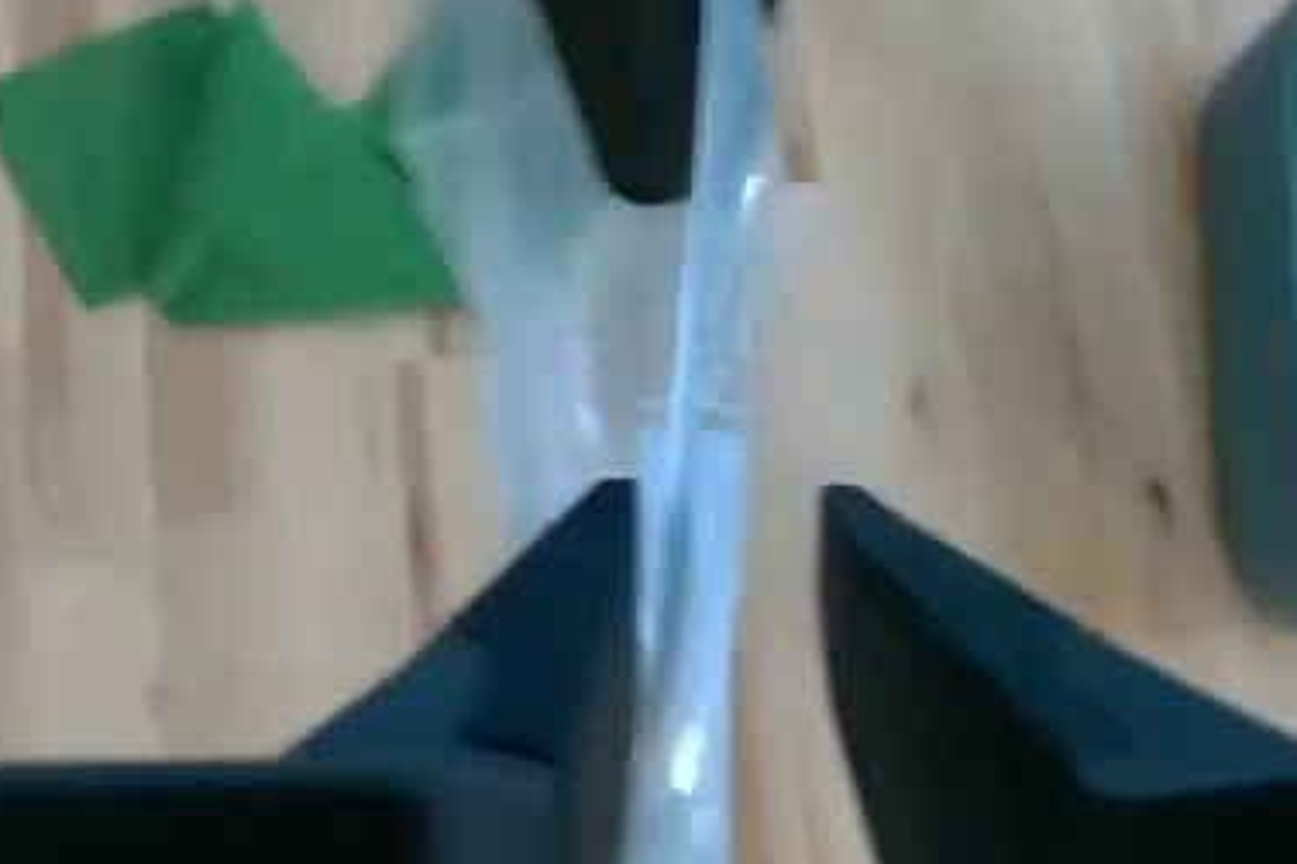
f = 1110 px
The green cloth located at 215,191 has a width of 130 millimetres.
The green cloth located at 215,191 sits 401 millimetres from the camera.
